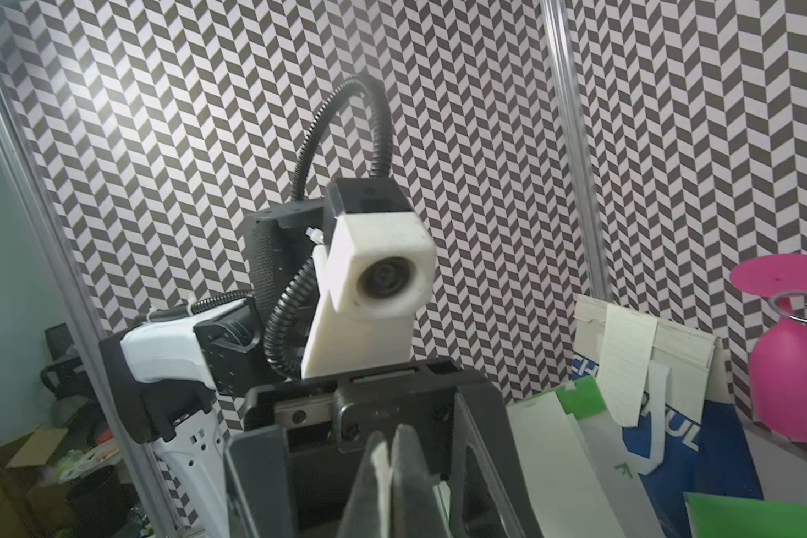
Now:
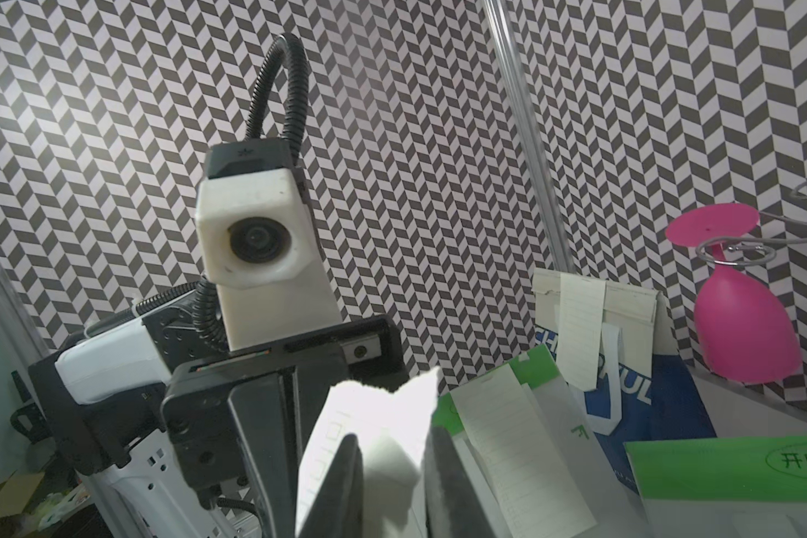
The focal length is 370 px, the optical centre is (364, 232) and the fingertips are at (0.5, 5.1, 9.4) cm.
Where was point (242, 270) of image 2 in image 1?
[366, 304]
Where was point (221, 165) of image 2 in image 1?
[355, 201]
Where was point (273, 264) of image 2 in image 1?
[392, 301]
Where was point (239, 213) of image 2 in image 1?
[386, 252]
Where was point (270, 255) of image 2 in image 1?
[392, 292]
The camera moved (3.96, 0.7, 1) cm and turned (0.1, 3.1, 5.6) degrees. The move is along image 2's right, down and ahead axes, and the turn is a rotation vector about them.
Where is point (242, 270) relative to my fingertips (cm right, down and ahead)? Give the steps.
Same point in image 1: (366, 304)
Lens distortion: small
Corrected for the turn = (366, 304) rotated by (-0.1, -3.1, -5.6) degrees = (353, 305)
Parallax in x = 353 - 242 = 111 px
Pixels from centre = 353 - 364 = -11 px
Depth = (focal length * move right - pixels from centre * move ahead) / parallax = (370 * 3.96 - (-11) * 1) / 111 = (1465.2 - (-11)) / 111 = 1476.2 / 111 = 13.3 cm
Right of the camera = (x - centre x) * depth / focal length = (242 - 364) * 13.3 / 370 = -4.4 cm
Down from the camera = (y - centre y) * depth / focal length = (270 - 232) * 13.3 / 370 = 1.4 cm
From the fingertips = (right, down, depth) - fingertips = (-4.4, 1.4, 13.3) - (0.5, 5.1, 9.4) = (-4.9, -3.7, 3.9) cm
Between the fingers? no
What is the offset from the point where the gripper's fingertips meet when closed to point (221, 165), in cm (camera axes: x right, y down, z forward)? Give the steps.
Same point in image 1: (355, 201)
Lens distortion: small
Corrected for the turn = (355, 201) rotated by (-0.1, -3.1, -5.6) degrees = (332, 204)
Parallax in x = 332 - 221 = 111 px
Pixels from centre = 332 - 364 = -32 px
Depth = (focal length * move right - pixels from centre * move ahead) / parallax = (370 * 3.96 - (-32) * 1) / 111 = (1465.2 - (-32)) / 111 = 1497.2 / 111 = 13.5 cm
Right of the camera = (x - centre x) * depth / focal length = (221 - 364) * 13.5 / 370 = -5.2 cm
Down from the camera = (y - centre y) * depth / focal length = (165 - 232) * 13.5 / 370 = -2.4 cm
From the fingertips = (right, down, depth) - fingertips = (-5.2, -2.4, 13.5) - (0.5, 5.1, 9.4) = (-5.7, -7.5, 4.1) cm
Between the fingers? no
